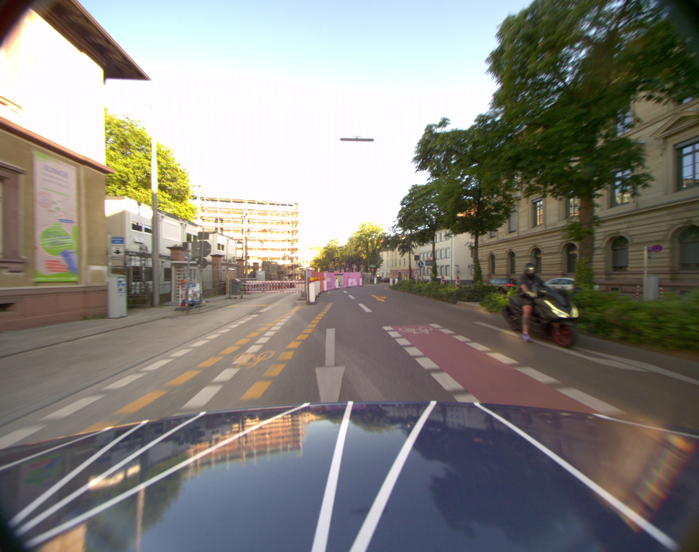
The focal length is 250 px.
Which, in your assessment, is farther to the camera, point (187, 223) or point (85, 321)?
point (187, 223)

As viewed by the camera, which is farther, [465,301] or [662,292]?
[662,292]

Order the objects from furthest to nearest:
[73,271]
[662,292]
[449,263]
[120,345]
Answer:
[449,263], [662,292], [73,271], [120,345]

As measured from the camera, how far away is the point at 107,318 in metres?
9.10

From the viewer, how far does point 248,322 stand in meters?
9.31

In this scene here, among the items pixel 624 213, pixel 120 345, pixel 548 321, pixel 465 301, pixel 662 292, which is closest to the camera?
pixel 548 321

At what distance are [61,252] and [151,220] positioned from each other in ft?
23.3

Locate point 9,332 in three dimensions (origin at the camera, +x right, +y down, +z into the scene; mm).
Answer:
(-9373, 1477, 6729)

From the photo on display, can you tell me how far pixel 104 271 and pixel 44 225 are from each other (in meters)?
2.37

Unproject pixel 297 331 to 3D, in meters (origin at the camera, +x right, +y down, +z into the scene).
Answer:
(-1.66, 1.62, 7.57)

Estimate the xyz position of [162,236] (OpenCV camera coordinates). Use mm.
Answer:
(-11823, -2643, 15421)

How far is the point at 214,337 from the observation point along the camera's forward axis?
23.7ft

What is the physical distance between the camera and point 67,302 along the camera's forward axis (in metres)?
8.28

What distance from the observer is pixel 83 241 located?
29.2 feet

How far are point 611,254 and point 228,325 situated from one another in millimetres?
25252

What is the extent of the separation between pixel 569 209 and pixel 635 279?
8.06m

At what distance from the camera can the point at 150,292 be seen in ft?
45.5

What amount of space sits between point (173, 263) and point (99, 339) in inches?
300

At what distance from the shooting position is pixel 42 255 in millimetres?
7680

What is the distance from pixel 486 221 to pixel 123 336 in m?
16.4

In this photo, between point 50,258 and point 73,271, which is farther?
point 73,271

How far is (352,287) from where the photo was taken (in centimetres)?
3140

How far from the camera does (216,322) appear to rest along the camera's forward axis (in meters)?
9.34
